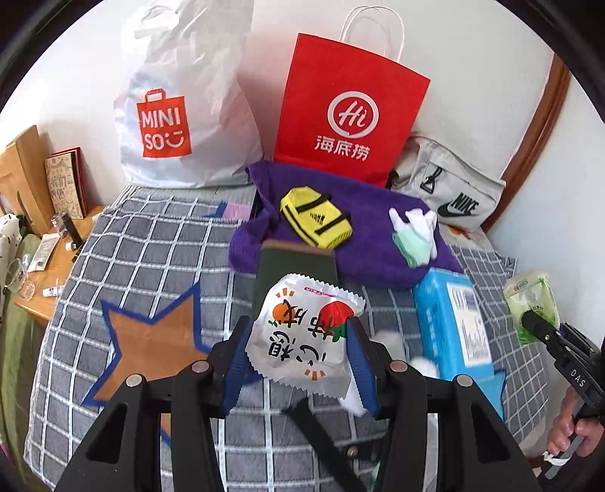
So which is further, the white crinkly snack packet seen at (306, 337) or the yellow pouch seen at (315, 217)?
The yellow pouch is the farther one.
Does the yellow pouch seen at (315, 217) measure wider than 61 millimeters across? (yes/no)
yes
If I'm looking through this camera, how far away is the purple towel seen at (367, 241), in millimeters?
Approximately 354 millimeters.
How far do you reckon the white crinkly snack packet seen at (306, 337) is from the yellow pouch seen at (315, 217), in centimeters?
About 24.2 centimeters.
